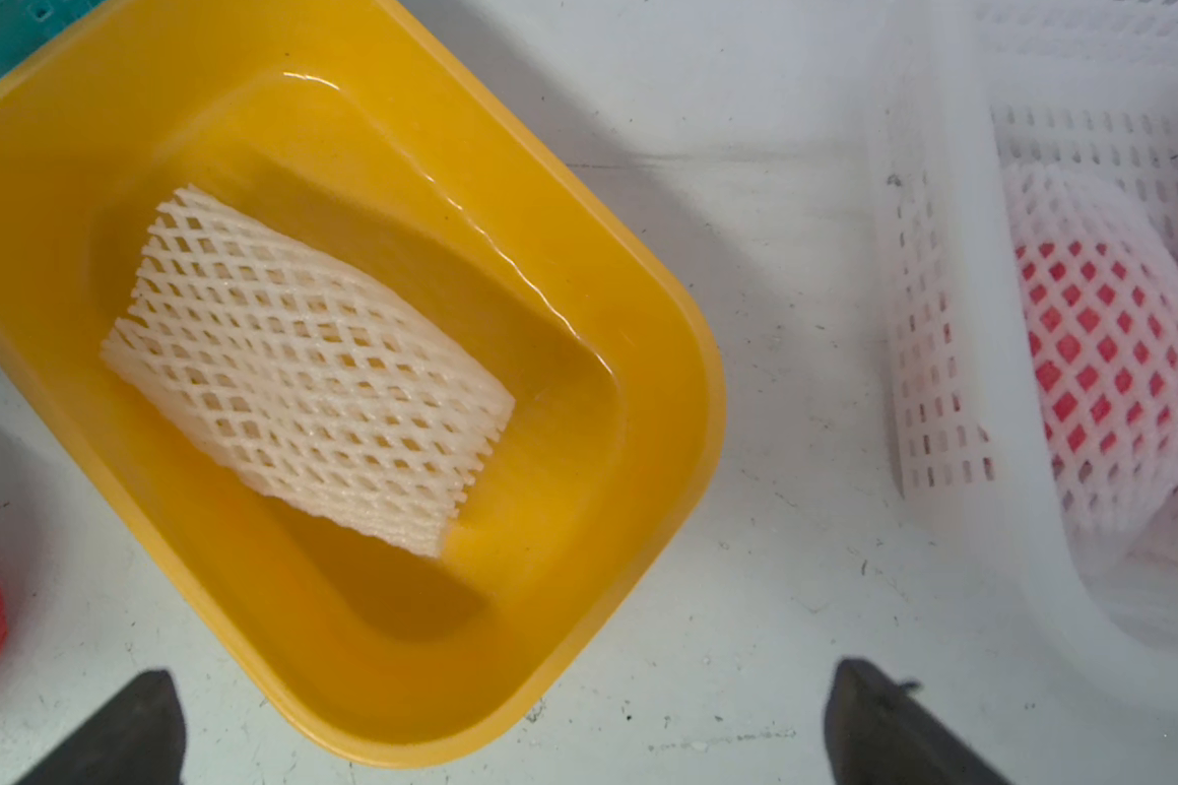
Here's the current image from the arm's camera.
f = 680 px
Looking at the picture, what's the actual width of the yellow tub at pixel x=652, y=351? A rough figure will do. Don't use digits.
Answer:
sixteen centimetres
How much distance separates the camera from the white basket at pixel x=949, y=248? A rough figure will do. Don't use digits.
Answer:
nineteen centimetres
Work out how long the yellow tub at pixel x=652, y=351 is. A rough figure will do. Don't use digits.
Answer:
twenty-four centimetres
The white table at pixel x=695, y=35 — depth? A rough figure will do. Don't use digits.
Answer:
thirty-two centimetres
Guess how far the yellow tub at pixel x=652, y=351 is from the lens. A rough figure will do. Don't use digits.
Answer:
twenty-four centimetres
